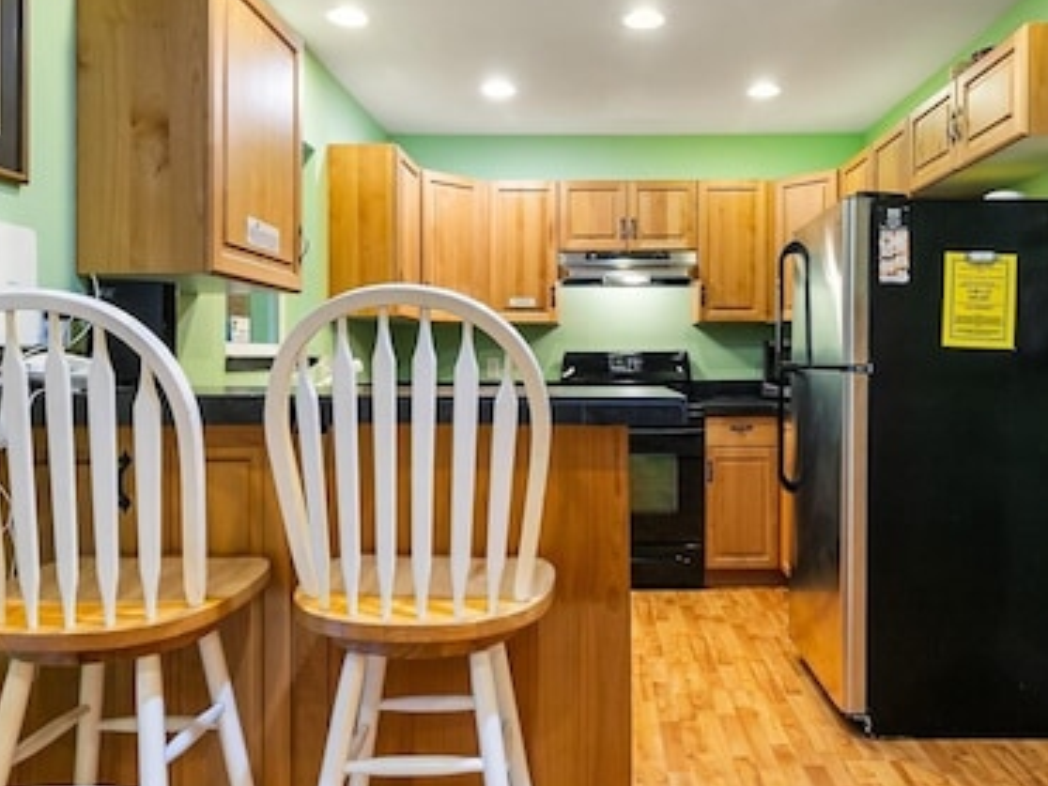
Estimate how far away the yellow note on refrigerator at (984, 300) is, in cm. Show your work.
Edges: (979, 250), (979, 350)
Real size ≈ 30.0 cm
Size in the image = 350 − 250 = 100 px
Focal length ≈ 850 px
Distance = focal length × real size ÷ size in the image = 850 × 30.0 ÷ 100 = 255.0 cm
